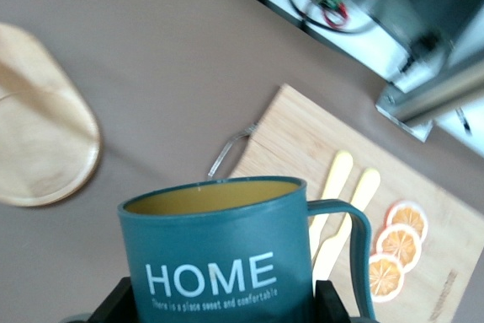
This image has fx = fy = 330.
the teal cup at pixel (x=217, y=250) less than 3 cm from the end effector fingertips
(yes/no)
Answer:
No
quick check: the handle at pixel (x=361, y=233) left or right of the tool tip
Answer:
right
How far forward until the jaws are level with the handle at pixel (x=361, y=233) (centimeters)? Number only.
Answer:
0.7
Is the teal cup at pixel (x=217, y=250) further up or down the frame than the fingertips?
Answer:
Up
